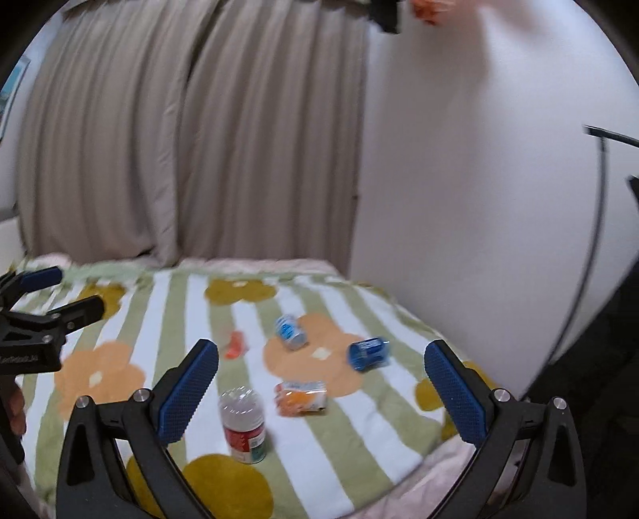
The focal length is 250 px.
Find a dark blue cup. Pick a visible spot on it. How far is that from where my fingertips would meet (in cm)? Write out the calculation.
Where the fingertips would meet: at (321, 339), depth ≈ 12.9 cm
Dark blue cup: at (367, 353), depth ≈ 49.4 cm
Ahead = object depth - fingertip depth = 49.4 - 12.9 = 36.5 cm
Right of the fingertips ≈ 10.0 cm
Down from the fingertips ≈ 13.7 cm
Straight-line distance = √(ahead² + right² + down²) = √(36.5² + 10.0² + 13.7²) = 40.2 cm
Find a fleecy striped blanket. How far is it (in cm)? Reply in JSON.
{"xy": [327, 465], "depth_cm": 27.8}
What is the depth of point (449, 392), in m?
0.083
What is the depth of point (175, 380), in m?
0.074
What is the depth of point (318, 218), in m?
1.272
